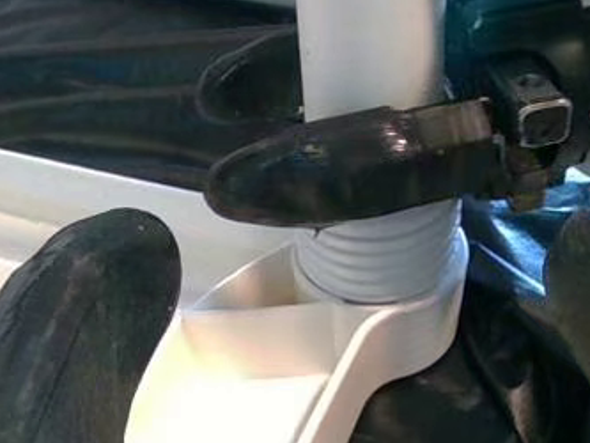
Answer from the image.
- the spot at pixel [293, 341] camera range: 20.2 cm
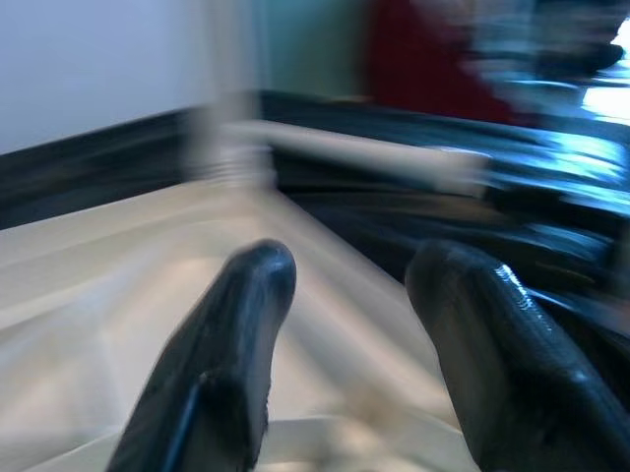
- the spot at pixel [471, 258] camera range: 7.8 cm
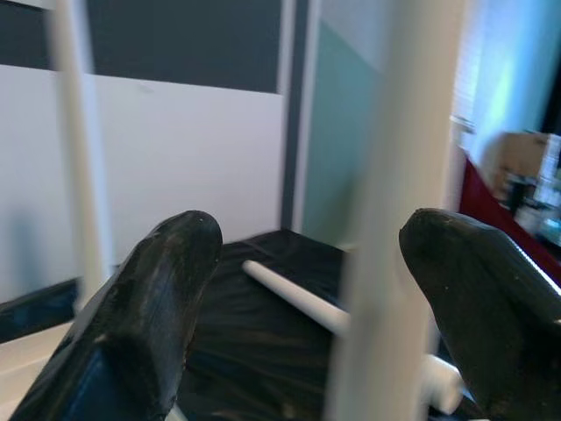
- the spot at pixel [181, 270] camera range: 7.2 cm
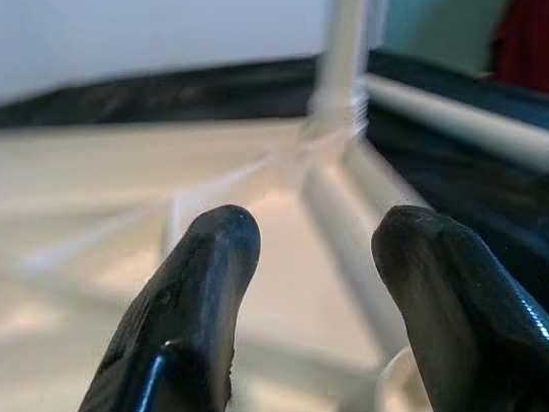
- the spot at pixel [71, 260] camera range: 23.6 cm
